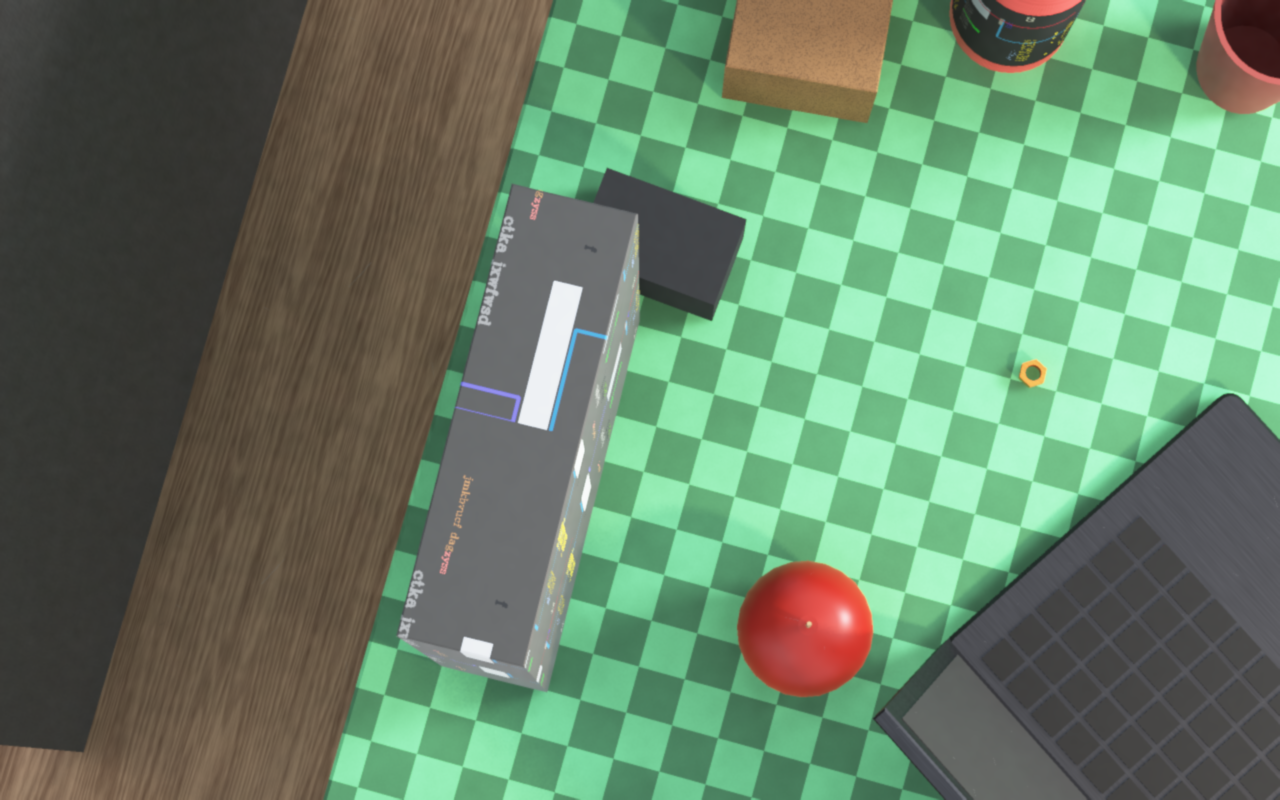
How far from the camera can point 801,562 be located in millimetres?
1558

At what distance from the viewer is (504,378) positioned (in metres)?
1.311

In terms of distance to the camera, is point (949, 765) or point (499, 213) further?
point (499, 213)

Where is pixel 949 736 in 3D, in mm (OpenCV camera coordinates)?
(146, 159, 1450)

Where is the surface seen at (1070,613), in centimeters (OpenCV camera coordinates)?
(22.1, 11.0, 158.1)

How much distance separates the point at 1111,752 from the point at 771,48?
1.309ft

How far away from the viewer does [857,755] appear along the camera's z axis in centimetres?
158.5

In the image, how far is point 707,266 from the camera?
156.4 cm

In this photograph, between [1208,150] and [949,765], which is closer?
[949,765]

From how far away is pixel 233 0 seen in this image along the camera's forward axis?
2287mm

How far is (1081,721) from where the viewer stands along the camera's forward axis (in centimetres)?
157.5

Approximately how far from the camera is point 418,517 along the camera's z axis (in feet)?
5.253

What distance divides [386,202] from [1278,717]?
117.7 centimetres

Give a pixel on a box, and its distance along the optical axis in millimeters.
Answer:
(527, 440), 1308 millimeters

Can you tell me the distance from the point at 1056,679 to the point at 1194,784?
8.8 cm

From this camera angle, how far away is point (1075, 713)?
1575mm

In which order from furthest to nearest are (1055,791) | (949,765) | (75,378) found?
(75,378)
(1055,791)
(949,765)

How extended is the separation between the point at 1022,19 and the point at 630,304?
0.249 meters
